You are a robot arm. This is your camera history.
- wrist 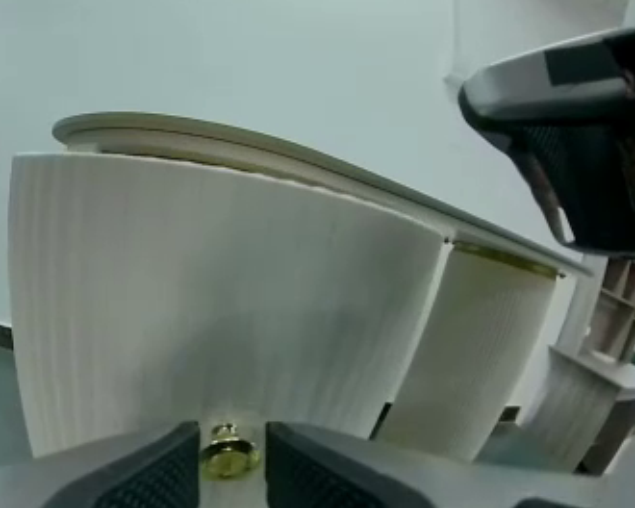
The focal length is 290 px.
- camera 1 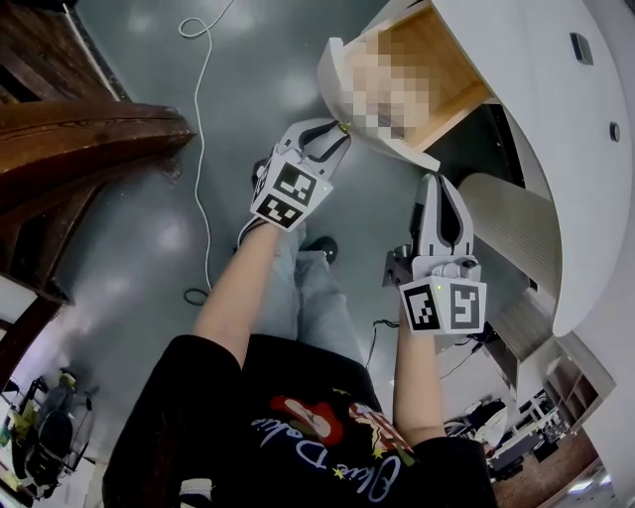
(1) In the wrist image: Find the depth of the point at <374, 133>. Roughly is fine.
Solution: Approximately 954 mm.
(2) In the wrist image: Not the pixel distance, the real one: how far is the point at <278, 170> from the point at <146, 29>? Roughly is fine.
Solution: Approximately 933 mm.
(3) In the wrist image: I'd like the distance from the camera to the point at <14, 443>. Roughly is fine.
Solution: Depth: 421 mm.
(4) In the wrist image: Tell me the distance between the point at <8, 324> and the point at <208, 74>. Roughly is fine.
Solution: roughly 1183 mm
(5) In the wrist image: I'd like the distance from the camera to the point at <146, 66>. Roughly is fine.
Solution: Its depth is about 745 mm.
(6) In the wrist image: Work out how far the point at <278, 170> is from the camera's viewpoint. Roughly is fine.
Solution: That's 289 mm.
